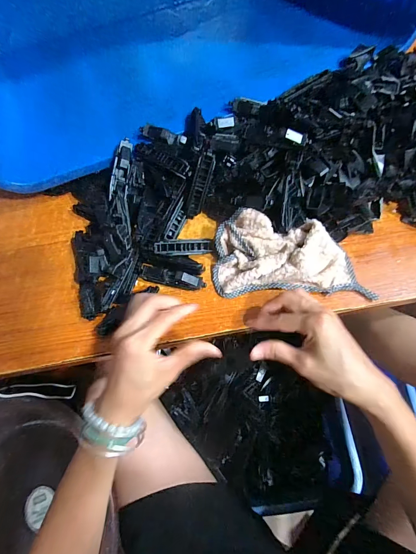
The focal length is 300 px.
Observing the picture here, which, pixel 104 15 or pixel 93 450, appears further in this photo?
pixel 104 15

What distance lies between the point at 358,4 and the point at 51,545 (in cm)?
76.2

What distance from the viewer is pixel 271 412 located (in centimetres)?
60.9

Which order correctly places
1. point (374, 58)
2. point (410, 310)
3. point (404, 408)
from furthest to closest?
point (410, 310) → point (374, 58) → point (404, 408)

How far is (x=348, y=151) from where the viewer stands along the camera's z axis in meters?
0.39

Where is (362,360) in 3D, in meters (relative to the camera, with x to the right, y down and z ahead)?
(0.139, 0.075, 0.275)

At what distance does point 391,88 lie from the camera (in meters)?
0.40

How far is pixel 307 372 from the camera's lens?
0.28 m

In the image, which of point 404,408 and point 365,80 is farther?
point 365,80

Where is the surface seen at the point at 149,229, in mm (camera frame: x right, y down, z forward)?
(-73, -59, 375)

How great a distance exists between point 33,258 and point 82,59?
1.252ft

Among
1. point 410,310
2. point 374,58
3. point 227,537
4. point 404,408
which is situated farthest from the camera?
point 410,310

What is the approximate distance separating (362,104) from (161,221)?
0.29 m

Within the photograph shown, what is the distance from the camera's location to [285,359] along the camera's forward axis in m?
0.29

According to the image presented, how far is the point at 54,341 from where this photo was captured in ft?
1.16

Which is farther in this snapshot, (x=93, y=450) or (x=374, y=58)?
(x=374, y=58)

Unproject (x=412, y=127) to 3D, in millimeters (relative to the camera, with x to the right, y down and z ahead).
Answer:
(264, -194, 393)

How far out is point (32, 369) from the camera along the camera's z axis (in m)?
0.34

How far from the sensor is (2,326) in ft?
1.17

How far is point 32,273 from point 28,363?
0.11m

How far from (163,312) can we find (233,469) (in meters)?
0.42

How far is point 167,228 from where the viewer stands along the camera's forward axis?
382 millimetres

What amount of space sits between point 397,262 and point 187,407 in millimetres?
460
